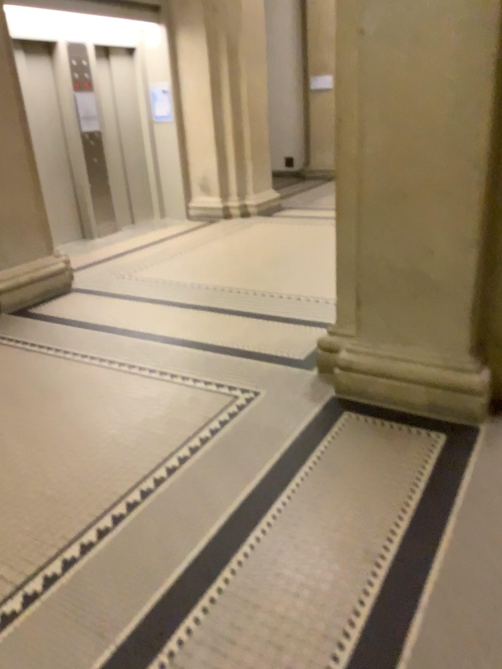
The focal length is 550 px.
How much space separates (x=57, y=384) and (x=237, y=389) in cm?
105

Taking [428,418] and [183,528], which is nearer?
[183,528]

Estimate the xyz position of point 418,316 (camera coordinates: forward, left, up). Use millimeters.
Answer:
(2490, -769, 50)

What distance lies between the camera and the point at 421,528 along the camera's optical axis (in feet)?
6.16

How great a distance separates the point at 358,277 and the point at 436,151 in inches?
26.6

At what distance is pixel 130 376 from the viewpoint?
124 inches

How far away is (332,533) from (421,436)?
2.43 ft

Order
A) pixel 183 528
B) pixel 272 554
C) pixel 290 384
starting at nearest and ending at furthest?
1. pixel 272 554
2. pixel 183 528
3. pixel 290 384

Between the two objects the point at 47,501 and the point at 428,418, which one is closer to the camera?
the point at 47,501

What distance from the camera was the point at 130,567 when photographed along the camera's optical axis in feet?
5.91

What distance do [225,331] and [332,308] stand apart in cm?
81

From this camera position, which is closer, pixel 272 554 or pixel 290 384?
pixel 272 554

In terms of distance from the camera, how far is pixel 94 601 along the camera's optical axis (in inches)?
66.3

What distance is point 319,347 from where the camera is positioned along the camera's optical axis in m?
2.94

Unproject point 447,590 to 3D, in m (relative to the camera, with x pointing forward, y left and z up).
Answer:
(1.63, -0.59, -0.79)

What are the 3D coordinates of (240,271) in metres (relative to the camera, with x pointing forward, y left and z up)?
(4.92, 0.08, 0.50)

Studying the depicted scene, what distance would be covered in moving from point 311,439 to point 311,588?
82 centimetres

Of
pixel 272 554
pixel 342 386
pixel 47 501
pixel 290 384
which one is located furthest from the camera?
pixel 290 384

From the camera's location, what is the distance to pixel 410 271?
2.44 meters

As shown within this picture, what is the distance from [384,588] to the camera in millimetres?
1655

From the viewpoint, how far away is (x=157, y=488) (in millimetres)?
2172

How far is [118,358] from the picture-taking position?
339 cm

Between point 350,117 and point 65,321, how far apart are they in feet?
8.49
